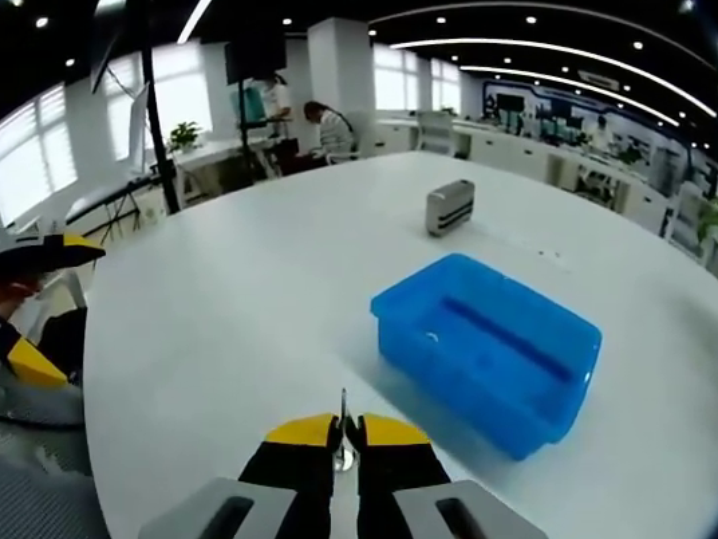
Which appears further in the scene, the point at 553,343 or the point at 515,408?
the point at 553,343

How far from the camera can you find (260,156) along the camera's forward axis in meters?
2.062

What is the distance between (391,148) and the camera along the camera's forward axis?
3146 mm

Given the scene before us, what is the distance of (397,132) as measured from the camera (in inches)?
117.09

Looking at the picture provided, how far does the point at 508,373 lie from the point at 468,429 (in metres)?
0.065

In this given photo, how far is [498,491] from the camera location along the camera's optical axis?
0.123 meters

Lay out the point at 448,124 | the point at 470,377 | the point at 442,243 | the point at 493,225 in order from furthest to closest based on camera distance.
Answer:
1. the point at 448,124
2. the point at 493,225
3. the point at 442,243
4. the point at 470,377

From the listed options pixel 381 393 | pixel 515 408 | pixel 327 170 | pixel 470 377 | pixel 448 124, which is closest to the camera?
pixel 515 408

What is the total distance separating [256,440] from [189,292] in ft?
0.727

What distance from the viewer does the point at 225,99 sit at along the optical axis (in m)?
3.469

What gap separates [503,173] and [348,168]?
50.5 centimetres

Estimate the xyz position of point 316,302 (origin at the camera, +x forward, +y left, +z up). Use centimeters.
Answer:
(29.3, 4.4, -3.4)

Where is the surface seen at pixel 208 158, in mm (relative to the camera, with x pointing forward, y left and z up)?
(1728, 1073, 809)

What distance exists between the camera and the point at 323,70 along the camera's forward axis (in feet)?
11.140

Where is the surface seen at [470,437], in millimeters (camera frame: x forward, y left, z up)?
(161, -79, -116)

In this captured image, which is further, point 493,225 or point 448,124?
point 448,124

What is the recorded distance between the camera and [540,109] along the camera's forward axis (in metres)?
3.962

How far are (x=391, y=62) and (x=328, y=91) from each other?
88.00 inches

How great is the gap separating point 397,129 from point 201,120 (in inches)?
113.67

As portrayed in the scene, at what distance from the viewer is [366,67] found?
360.8cm

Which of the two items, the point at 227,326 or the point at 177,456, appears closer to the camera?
the point at 177,456

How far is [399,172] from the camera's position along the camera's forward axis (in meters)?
0.759

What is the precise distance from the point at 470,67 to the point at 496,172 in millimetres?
6231
